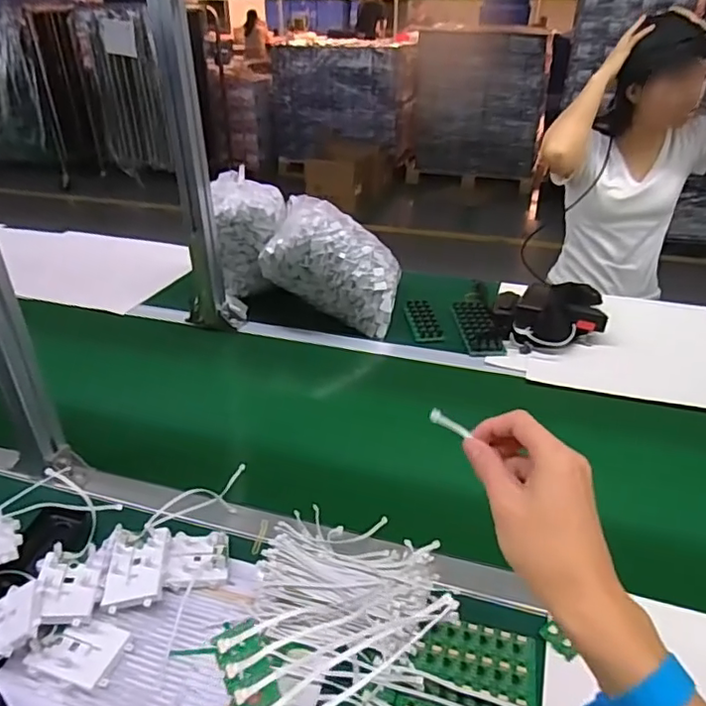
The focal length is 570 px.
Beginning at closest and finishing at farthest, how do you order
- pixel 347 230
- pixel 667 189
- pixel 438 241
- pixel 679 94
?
1. pixel 347 230
2. pixel 679 94
3. pixel 667 189
4. pixel 438 241

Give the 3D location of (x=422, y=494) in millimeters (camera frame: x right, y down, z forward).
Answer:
(145, 292, 1182)

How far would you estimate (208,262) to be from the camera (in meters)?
1.024

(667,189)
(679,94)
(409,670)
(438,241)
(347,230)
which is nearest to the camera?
(409,670)

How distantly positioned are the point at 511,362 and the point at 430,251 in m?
1.467

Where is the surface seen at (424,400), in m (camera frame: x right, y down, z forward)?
(0.150, 0.098, 1.191)

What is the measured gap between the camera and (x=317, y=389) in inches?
47.86

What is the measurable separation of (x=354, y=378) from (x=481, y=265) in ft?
4.263

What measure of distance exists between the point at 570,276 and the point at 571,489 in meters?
1.246

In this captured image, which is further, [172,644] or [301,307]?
[301,307]

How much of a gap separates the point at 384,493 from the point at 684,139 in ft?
3.342

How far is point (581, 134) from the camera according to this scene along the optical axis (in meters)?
1.108

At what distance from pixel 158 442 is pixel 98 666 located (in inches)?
25.16

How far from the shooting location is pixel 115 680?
531 mm

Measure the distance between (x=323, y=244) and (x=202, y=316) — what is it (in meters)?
0.268

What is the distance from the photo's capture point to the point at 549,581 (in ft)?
1.116

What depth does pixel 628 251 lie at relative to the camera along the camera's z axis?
1.392m

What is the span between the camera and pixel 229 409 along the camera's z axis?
1.196 m

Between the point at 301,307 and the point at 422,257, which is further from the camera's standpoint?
the point at 422,257

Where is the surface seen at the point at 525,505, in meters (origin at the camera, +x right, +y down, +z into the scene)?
(0.109, 0.097, 0.364)

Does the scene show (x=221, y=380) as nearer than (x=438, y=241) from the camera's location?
Yes

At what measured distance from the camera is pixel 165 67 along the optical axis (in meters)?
0.857

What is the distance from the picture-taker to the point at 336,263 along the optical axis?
1040 millimetres
